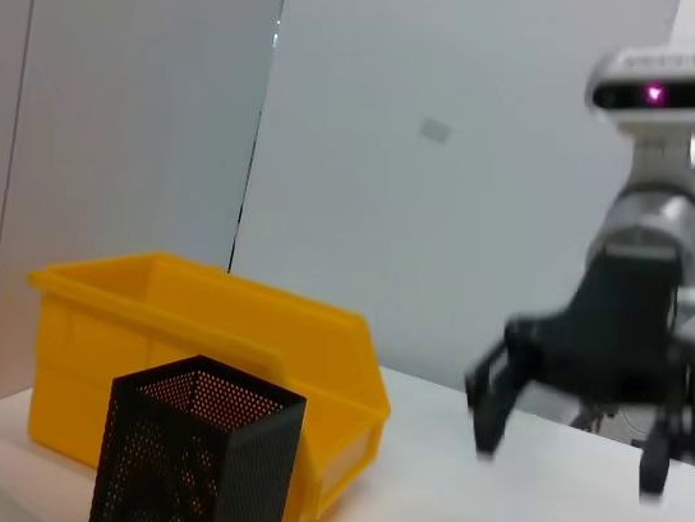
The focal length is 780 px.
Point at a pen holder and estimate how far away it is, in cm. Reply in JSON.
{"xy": [198, 449], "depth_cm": 34.6}
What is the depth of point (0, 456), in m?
0.497
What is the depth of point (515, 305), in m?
0.819
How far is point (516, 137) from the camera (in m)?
0.802
